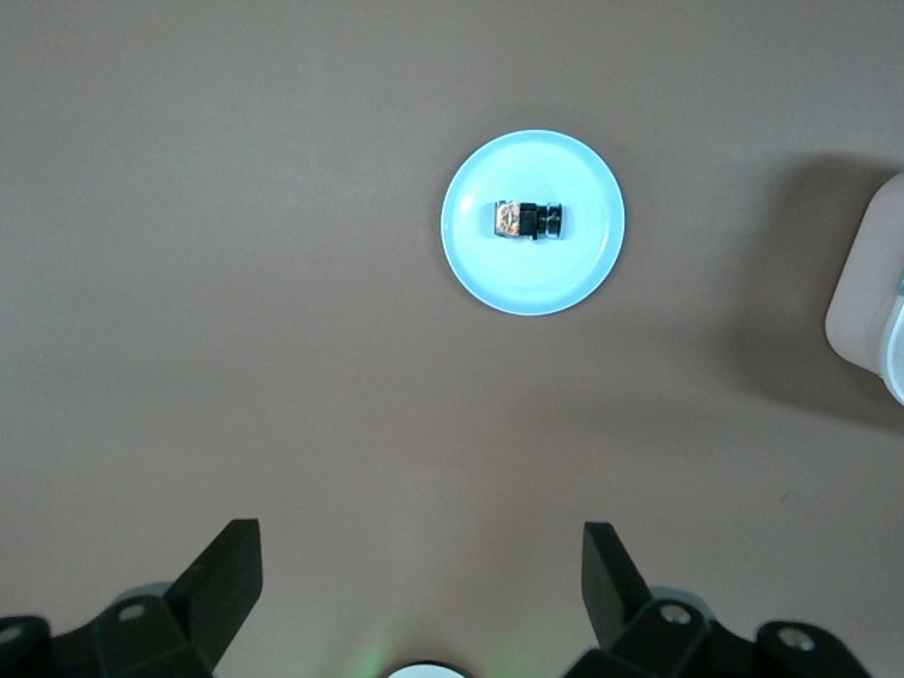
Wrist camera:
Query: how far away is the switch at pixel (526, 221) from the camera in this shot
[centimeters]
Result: Approximately 54.3 cm.
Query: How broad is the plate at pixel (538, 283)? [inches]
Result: It's about 7.3 in across.
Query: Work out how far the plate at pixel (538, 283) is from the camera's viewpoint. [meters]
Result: I'd say 0.577 m.
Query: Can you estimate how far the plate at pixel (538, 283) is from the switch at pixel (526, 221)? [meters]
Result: 0.070 m or so.
